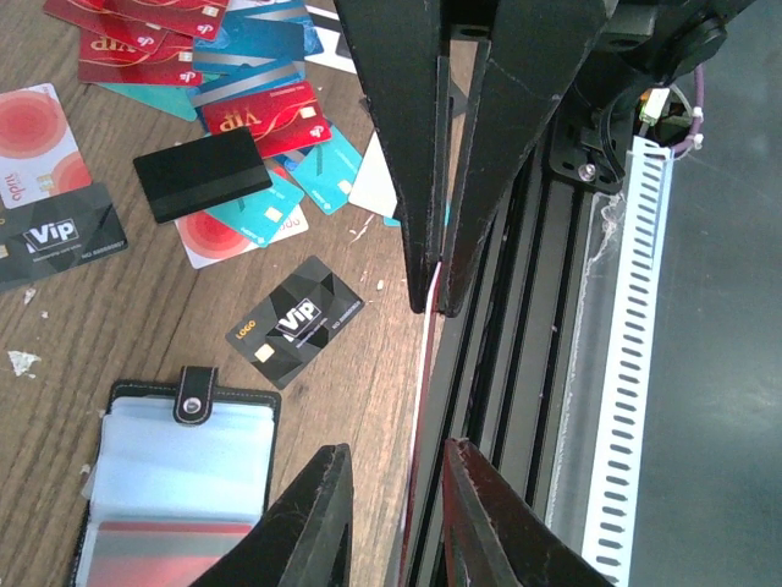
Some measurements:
gripper-frame vertical shift to the plain red card at pixel (144, 37) ... 10.0 cm up.
required gripper move to reach the red chip card at pixel (284, 116) ... 8.8 cm left, 4.3 cm up, 32.3 cm forward.
the plain black card at pixel (188, 177) position wrt fingertips ... 15.1 cm left, 0.5 cm up, 27.7 cm forward.
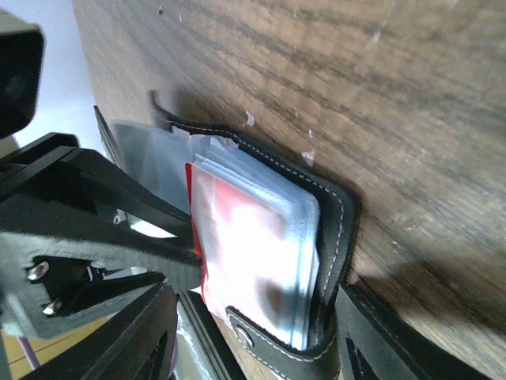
gripper-frame vertical shift to the card holder at pixel (317, 362) ... 1.3 cm down.
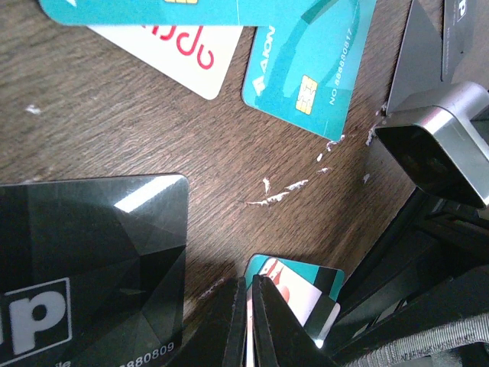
gripper-frame vertical shift to the white card at pixel (192, 53) ... 7.0 cm up.
